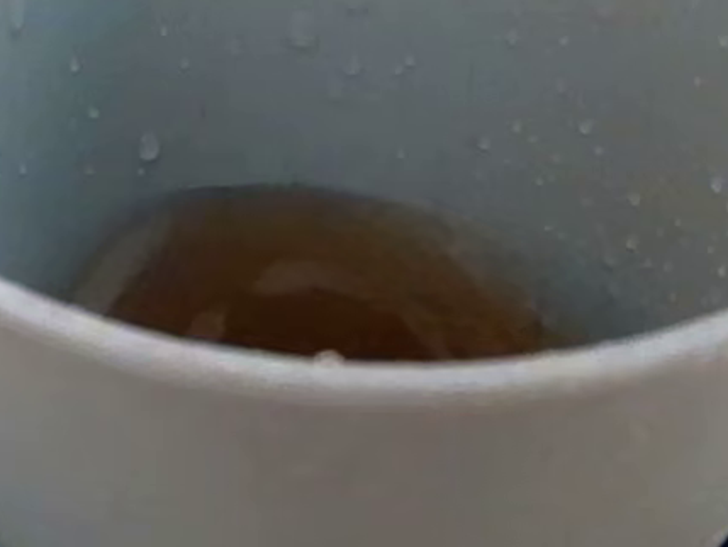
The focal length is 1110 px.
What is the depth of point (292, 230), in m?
0.13
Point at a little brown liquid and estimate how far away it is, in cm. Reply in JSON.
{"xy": [268, 260], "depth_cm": 12.8}
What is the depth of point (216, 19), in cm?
11.6
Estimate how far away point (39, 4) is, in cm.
10.3
